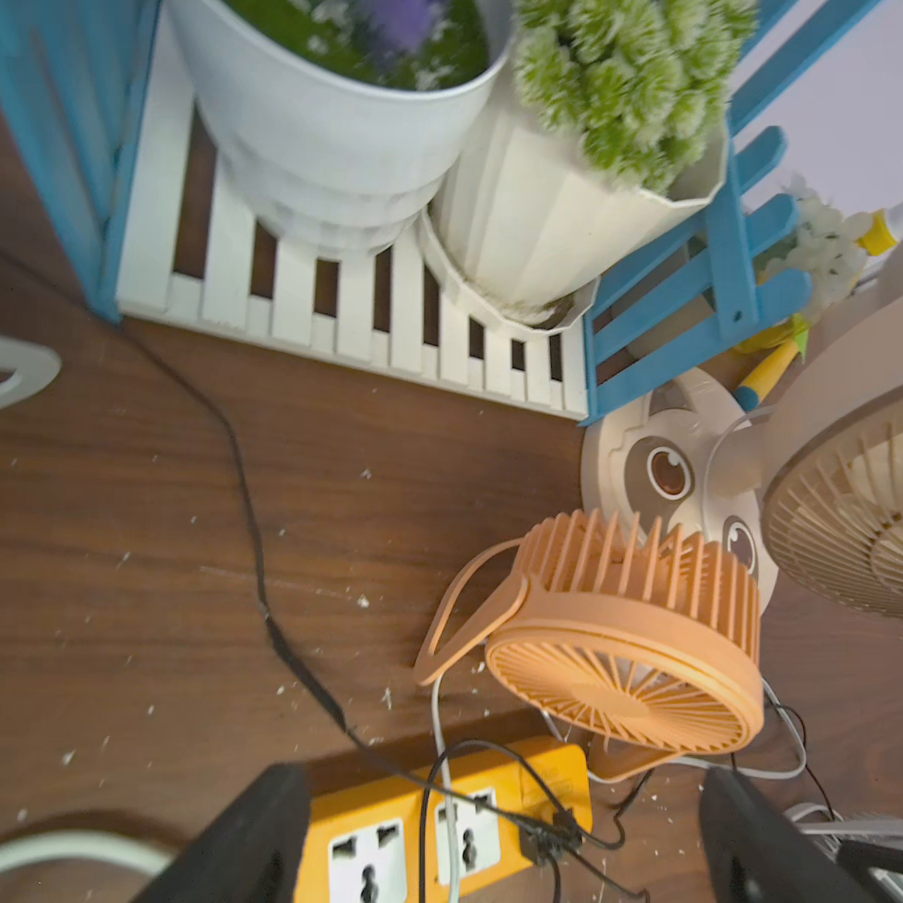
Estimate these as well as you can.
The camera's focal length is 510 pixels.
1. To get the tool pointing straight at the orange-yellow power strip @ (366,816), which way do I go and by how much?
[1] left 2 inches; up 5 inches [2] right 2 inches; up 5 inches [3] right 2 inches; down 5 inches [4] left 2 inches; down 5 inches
4
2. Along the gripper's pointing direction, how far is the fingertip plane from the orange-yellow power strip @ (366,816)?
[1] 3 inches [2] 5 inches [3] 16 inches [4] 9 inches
1
